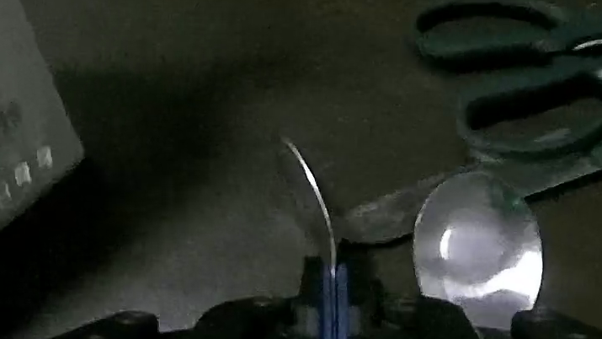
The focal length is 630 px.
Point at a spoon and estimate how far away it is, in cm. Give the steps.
Pixel: (478, 238)
Endpoints: (420, 212), (541, 283)
Span in pixels = √((541 − 420)² + (283 − 212)²) = 140 px
Real span ≈ 4.1 cm
Distance from the camera = focal length × real span / span in pixels = 630 × 4.1 / 140 = 18.4 cm
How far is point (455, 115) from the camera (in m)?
0.212
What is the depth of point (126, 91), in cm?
23.6
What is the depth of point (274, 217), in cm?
19.5
